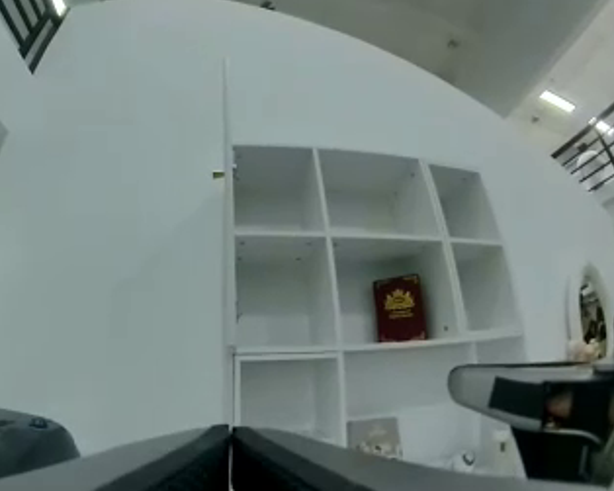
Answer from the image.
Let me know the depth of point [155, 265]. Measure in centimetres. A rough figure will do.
Point [155, 265] sits about 96 centimetres away.

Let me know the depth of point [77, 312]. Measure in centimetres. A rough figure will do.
Point [77, 312] sits about 81 centimetres away.

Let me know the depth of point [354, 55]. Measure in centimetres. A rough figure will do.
Point [354, 55] sits about 176 centimetres away.

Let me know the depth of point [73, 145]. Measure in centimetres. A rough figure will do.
Point [73, 145] sits about 106 centimetres away.

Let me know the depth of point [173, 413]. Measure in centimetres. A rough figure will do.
Point [173, 413] sits about 79 centimetres away.

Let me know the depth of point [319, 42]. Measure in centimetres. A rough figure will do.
Point [319, 42] sits about 174 centimetres away.

